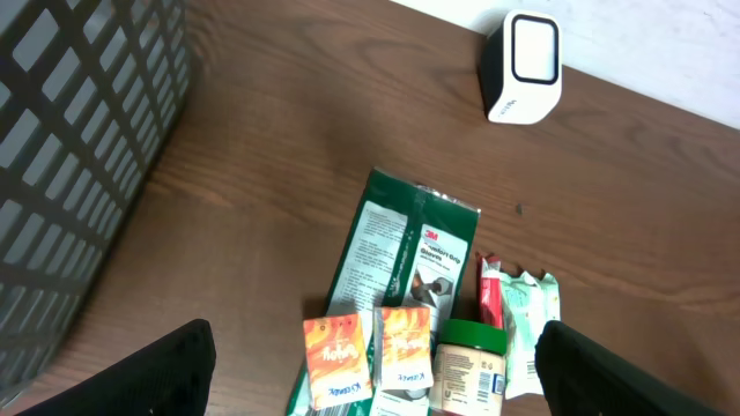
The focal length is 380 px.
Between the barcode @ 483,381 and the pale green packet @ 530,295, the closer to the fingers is the barcode.
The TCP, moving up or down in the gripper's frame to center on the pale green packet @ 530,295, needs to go 19.9 cm down.
